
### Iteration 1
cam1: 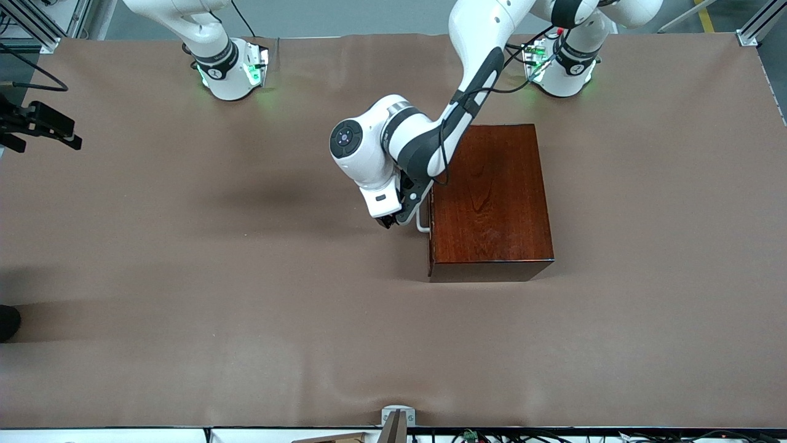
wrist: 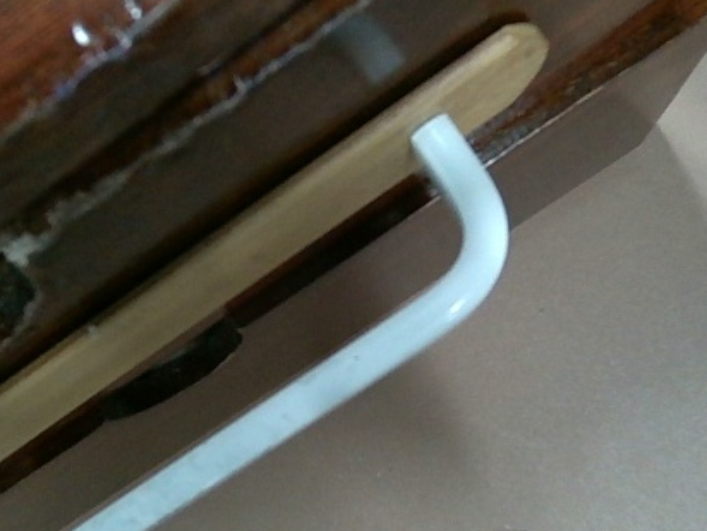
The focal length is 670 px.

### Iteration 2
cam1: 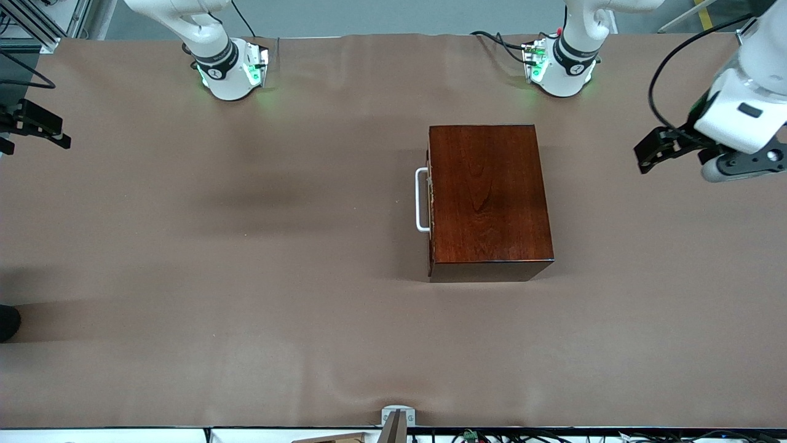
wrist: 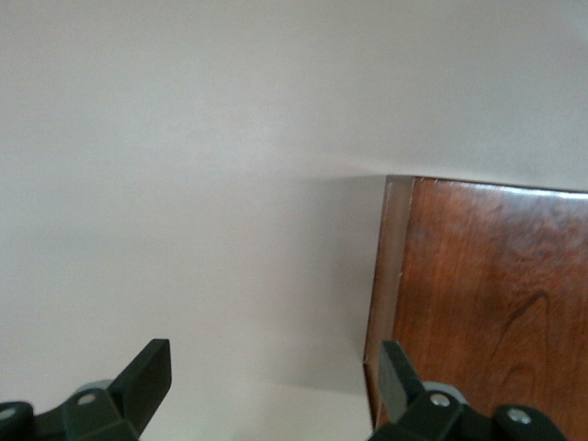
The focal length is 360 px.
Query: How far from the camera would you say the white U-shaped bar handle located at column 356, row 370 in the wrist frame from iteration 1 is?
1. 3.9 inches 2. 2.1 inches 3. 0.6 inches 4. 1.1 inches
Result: 1
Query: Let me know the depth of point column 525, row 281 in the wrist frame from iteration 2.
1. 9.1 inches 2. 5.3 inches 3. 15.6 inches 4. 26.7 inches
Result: 3
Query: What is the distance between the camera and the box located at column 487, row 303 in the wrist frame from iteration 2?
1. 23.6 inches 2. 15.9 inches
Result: 2
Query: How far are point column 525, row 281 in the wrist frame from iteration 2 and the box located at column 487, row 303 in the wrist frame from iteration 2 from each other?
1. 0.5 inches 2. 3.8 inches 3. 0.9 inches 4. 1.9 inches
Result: 4
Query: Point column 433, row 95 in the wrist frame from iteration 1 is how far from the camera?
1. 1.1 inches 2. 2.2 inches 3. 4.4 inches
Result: 3
